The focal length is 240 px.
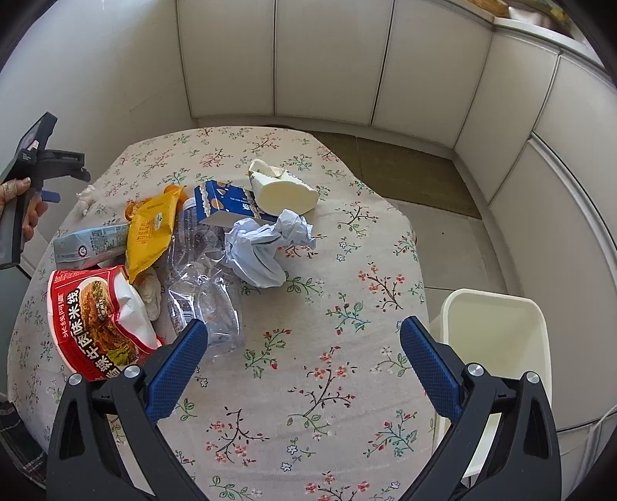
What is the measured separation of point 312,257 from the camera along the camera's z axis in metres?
0.26

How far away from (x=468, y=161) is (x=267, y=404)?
40.54 inches

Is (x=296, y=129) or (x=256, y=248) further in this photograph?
(x=296, y=129)

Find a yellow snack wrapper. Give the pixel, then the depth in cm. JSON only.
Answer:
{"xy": [152, 231], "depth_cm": 22.0}

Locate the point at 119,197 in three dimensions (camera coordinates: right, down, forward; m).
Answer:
(-0.309, -0.097, 0.302)

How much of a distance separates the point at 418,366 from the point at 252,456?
163 millimetres

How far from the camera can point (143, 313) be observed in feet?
0.55

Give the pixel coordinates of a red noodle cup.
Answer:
[96, 320]

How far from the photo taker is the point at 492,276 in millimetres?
565

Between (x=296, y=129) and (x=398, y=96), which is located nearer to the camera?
(x=398, y=96)

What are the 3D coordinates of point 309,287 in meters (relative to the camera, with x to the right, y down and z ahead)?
(0.005, 0.033, 0.238)

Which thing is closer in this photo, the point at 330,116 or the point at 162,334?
the point at 162,334

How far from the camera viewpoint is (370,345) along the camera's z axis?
0.20 metres

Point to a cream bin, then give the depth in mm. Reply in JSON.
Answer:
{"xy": [498, 335], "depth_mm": 290}

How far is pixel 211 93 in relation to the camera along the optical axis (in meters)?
0.78

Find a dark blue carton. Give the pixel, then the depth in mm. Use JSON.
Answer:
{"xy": [219, 202], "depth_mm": 223}

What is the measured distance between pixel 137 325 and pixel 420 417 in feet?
0.84

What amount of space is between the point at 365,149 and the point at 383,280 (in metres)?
0.80

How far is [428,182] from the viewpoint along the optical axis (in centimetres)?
79.3

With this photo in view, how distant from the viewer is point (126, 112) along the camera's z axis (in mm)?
491

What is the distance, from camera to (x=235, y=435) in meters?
0.15

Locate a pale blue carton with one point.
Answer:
(90, 245)

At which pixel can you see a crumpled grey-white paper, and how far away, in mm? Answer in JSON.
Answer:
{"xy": [265, 247], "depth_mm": 196}
